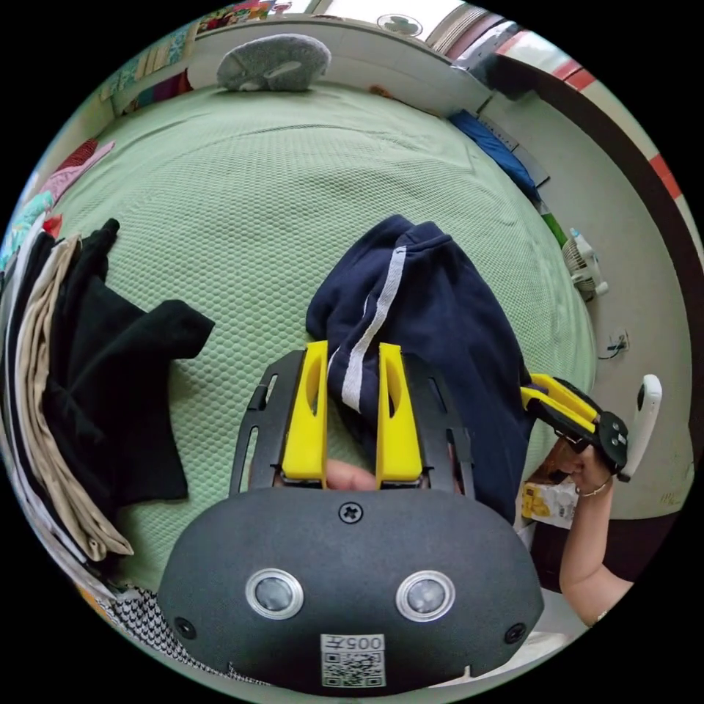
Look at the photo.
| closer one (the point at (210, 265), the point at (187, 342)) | point at (187, 342) |
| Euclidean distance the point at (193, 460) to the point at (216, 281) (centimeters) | 16.9 |
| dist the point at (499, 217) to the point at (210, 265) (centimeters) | 59.7 |
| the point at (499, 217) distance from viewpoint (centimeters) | 36.1 |
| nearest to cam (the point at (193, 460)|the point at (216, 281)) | point at (193, 460) |
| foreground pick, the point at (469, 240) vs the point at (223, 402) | point at (223, 402) |
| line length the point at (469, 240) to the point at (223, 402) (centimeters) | 41.6 |
